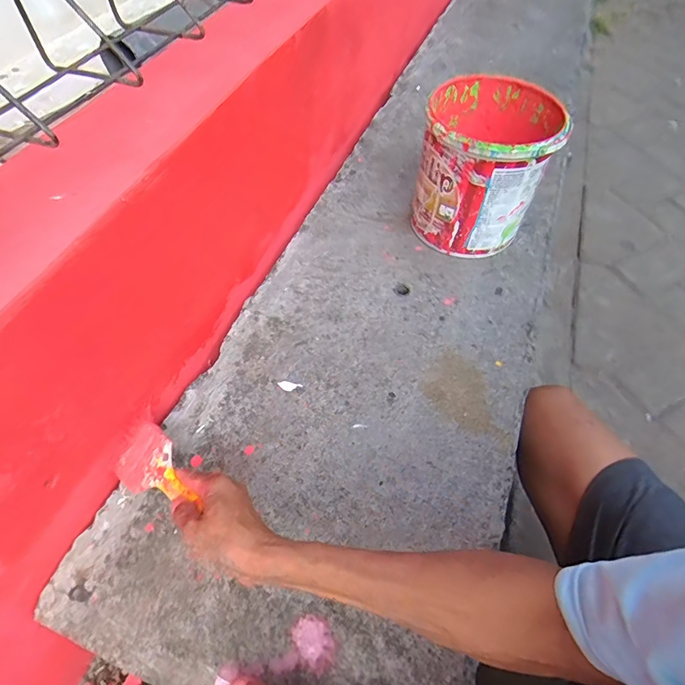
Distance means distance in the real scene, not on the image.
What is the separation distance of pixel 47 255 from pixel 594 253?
115.2 cm

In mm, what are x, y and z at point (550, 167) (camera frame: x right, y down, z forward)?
(406, -342, 836)

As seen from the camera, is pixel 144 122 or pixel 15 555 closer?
pixel 15 555

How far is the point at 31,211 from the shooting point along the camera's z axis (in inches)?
13.84

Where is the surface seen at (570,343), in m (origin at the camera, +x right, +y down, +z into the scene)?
(0.496, 0.002, 0.929)

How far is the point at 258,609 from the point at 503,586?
235mm

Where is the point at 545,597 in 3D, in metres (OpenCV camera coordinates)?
(0.144, 0.180, 0.302)

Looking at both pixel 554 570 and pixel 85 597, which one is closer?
pixel 554 570

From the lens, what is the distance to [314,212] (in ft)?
2.433

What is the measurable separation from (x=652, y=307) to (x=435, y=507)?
0.792 m

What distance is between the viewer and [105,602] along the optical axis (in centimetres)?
41.3

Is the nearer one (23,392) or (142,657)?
(23,392)

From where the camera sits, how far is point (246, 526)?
13.59 inches

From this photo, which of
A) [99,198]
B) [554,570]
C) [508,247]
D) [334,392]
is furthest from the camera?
[508,247]

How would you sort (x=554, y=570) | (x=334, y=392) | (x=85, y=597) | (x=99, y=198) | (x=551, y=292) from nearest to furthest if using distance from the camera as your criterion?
(x=554, y=570), (x=99, y=198), (x=85, y=597), (x=334, y=392), (x=551, y=292)

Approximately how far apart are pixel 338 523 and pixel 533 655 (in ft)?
0.683

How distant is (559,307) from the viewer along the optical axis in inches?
39.59

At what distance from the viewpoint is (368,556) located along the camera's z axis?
337 mm

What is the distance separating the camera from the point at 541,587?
0.307m

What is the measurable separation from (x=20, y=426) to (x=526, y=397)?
0.555 metres

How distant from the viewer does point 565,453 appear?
1.707 feet

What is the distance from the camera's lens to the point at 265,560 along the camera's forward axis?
33.3cm

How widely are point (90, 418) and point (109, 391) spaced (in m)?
0.029
